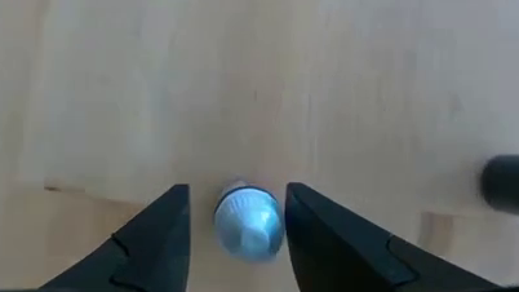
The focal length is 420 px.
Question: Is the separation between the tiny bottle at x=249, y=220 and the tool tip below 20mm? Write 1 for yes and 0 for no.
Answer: 1

